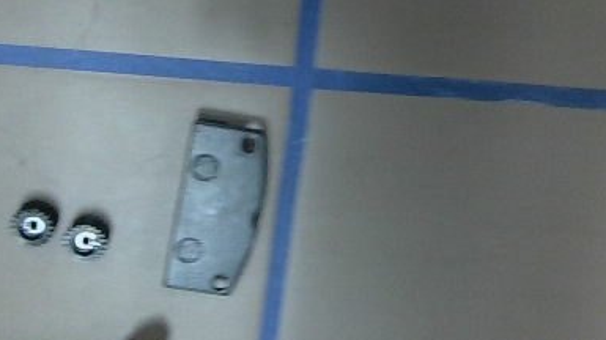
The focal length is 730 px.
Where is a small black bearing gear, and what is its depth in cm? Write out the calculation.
Pixel: (33, 221)
Edges: (20, 237), (51, 206)
Apparent size = √((51 − 20)² + (237 − 206)²) = 44 px
True size ≈ 2.2 cm
Depth = focal length × true size / apparent size = 730 × 2.2 / 44 = 36.5 cm
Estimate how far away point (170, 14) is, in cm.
34.1
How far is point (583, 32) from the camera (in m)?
0.342
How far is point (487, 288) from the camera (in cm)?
37.9
